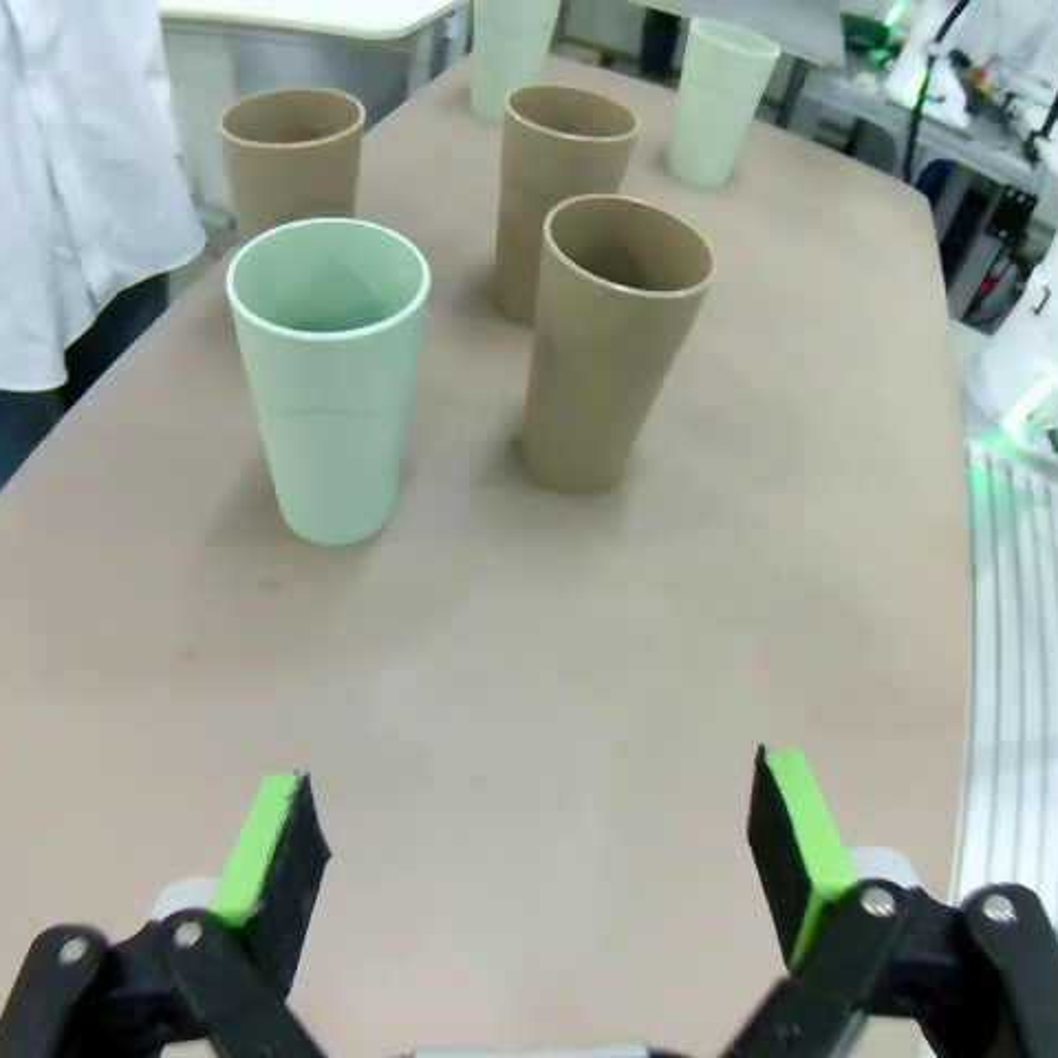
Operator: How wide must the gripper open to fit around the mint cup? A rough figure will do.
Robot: 8 cm.
